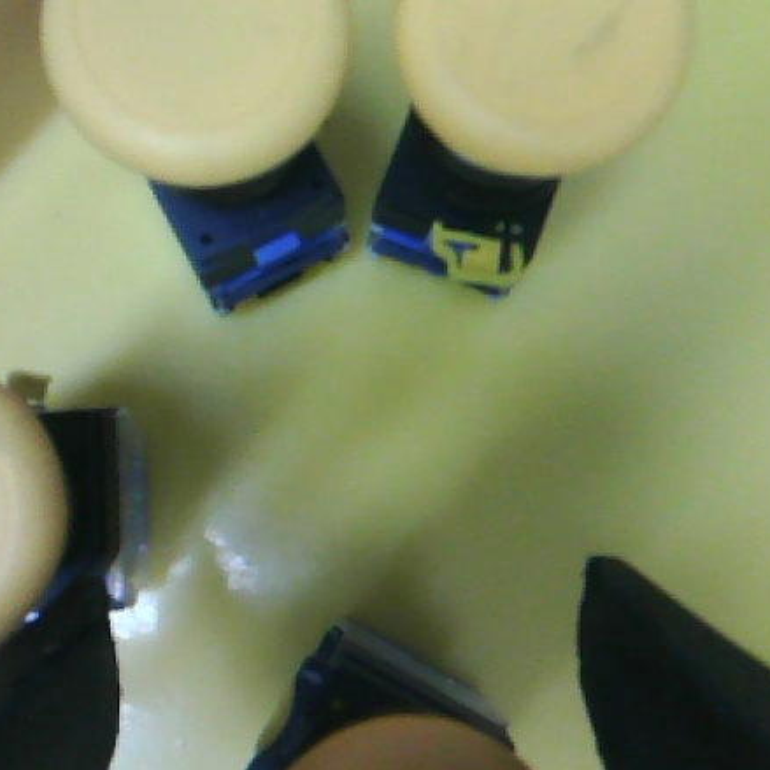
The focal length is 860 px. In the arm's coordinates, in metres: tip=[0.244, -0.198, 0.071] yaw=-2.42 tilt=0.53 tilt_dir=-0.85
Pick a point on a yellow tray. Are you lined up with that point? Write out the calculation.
Yellow tray: pixel (693, 349)
Where the gripper would land: (359, 610)
Error right in the picture ≈ 0.072 m
Error up in the picture ≈ 0.053 m
Picture right, in the arm's axes = (cos(yaw), sin(yaw)) = (cos(-2.42), sin(-2.42)) = (-0.751, -0.661)
Picture up, in the arm's axes = (-sin(yaw), cos(yaw)) = (0.661, -0.751)
Move = error right * picture right + error up * picture up = 0.072 * (-0.751, -0.661) + 0.053 * (0.661, -0.751) = (-0.019, -0.087) m
Target = tip + move = (0.244, -0.198) + (-0.019, -0.087) = (0.225, -0.285) m
Length of the move = sqrt((-0.019)^2 + (-0.087)^2) = 0.089 m
Lined up (within 0.02 m)? 0.089 >= 0.02, so no
